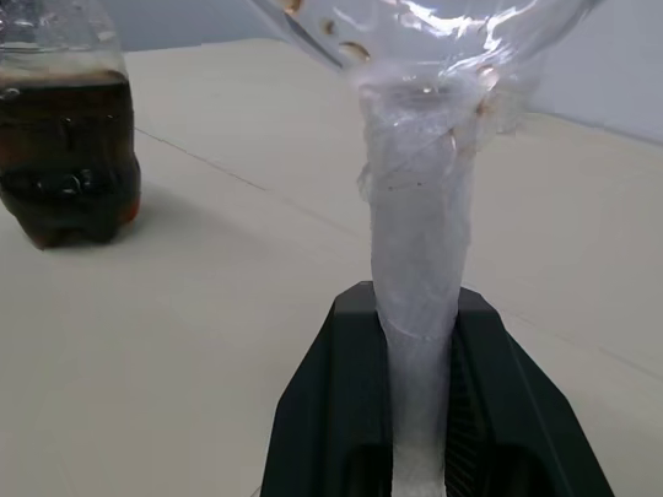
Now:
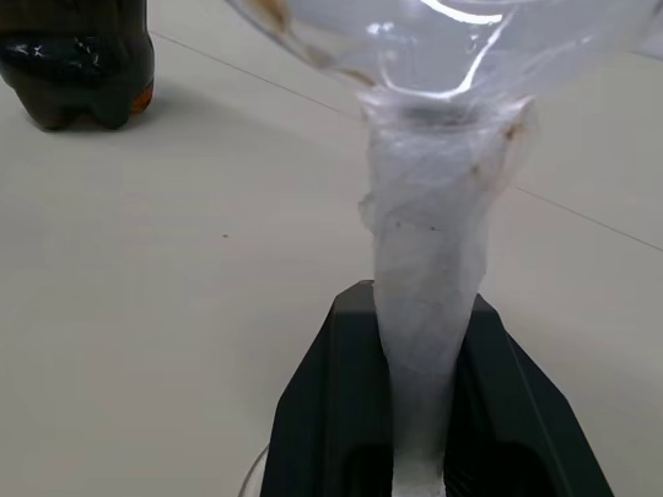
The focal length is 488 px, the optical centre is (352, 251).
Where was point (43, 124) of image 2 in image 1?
[40, 243]
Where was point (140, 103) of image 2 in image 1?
[128, 217]
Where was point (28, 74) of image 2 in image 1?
[29, 204]
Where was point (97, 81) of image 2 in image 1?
[89, 205]
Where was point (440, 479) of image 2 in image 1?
on the gripper
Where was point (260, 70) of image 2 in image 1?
[239, 171]
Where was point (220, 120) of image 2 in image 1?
[201, 227]
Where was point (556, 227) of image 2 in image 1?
[505, 319]
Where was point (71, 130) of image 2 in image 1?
[66, 246]
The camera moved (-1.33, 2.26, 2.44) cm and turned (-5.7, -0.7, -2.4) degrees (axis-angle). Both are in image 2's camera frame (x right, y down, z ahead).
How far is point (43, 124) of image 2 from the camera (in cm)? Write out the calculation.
Same point in image 1: (40, 243)
Lens distortion: small
Corrected for the turn = (40, 243) rotated by (5.7, 0.7, 2.4) degrees = (48, 181)
Parallax in y = 181 - 124 = 57 px
Pixels from centre = 181 - 251 = -70 px
Depth = (focal length × move down - pixels from centre × move ahead) / parallax = (488 × 2.26 - (-70) × 2.44) / 57 = (1102.88 - (-170.8)) / 57 = 1273.68 / 57 = 22.3 cm
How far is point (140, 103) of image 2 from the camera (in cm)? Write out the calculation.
Same point in image 1: (128, 217)
Lens distortion: small
Corrected for the turn = (128, 217) rotated by (5.7, 0.7, 2.4) degrees = (135, 159)
Parallax in y = 159 - 103 = 56 px
Pixels from centre = 159 - 251 = -92 px
Depth = (focal length × move down - pixels from centre × move ahead) / parallax = (488 × 2.26 - (-92) × 2.44) / 56 = (1102.88 - (-224.48)) / 56 = 1327.36 / 56 = 23.7 cm
